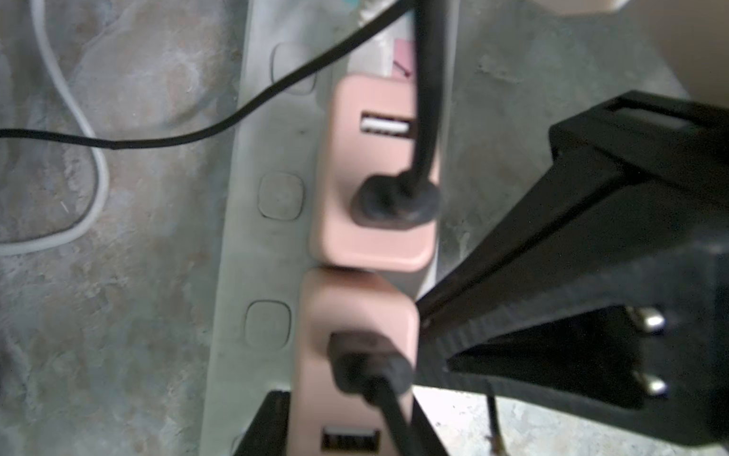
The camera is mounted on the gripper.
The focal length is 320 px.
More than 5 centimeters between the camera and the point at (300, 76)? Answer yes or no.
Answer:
Yes
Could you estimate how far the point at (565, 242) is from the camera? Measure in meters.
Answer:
0.080 meters
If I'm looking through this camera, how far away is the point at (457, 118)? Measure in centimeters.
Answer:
15.3 centimeters
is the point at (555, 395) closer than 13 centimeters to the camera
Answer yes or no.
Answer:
Yes
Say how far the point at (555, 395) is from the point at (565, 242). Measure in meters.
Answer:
0.041 meters
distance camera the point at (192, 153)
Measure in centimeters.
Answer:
12.9 centimeters
